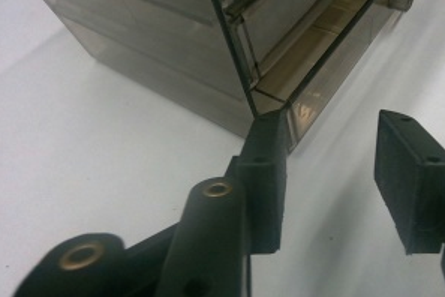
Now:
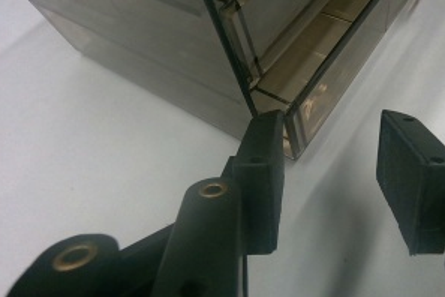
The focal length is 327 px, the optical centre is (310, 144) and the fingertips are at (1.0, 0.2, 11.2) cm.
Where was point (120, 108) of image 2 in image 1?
[131, 109]
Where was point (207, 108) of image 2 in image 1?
[212, 108]
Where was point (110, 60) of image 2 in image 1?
[123, 65]
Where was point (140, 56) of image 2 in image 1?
[152, 61]
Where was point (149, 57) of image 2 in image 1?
[161, 62]
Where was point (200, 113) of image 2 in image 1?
[204, 113]
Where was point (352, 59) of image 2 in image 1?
[341, 65]
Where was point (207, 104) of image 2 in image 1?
[212, 104]
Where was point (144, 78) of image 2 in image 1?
[154, 82]
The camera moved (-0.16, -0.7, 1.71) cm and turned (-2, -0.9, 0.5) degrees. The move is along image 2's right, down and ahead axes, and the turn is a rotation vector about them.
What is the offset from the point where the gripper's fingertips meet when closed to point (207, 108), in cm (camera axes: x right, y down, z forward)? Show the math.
Match in image 1: (212, 108)
Lens distortion: small
Corrected for the turn = (212, 108) rotated by (2, 0.9, -0.5) degrees = (217, 97)
Parallax in y = 97 − 108 = -11 px
Pixels from centre = 97 − 144 = -47 px
Depth = (focal length × move down − pixels from centre × move ahead) ÷ parallax = (327 × (-0.7) − (-47) × 1.71) ÷ (-11) = (-228.9 − (-80.37)) ÷ (-11) = -148.53 ÷ (-11) = 13.5 cm
Right of the camera = (x − centre x) × depth ÷ focal length = (207 − 310) × 13.5 ÷ 327 = -4.3 cm
Down from the camera = (y − centre y) × depth ÷ focal length = (108 − 144) × 13.5 ÷ 327 = -1.5 cm
Offset = (right, down, depth) − fingertips = (-4.3, -1.5, 13.5) − (1.0, 0.2, 11.2) = (-5.3, -1.7, 2.3) cm
Would closing now pinch that exact spot? no
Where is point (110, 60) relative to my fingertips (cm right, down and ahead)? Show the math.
Match in image 1: (123, 65)
Lens distortion: small
Corrected for the turn = (123, 65) rotated by (2, 0.9, -0.5) degrees = (127, 55)
Parallax in x = 127 − 110 = 17 px
Pixels from centre = 127 − 310 = -183 px
Depth = (focal length × move right − pixels from centre × move ahead) ÷ parallax = (327 × (-0.16) − (-183) × 1.71) ÷ 17 = (-52.32 − (-312.93)) ÷ 17 = 260.61 ÷ 17 = 15.3 cm
Right of the camera = (x − centre x) × depth ÷ focal length = (110 − 310) × 15.3 ÷ 327 = -9.4 cm
Down from the camera = (y − centre y) × depth ÷ focal length = (60 − 144) × 15.3 ÷ 327 = -3.9 cm
Offset = (right, down, depth) − fingertips = (-9.4, -3.9, 15.3) − (1.0, 0.2, 11.2) = (-10.4, -4.1, 4.1) cm
Would closing now pinch that exact spot? no
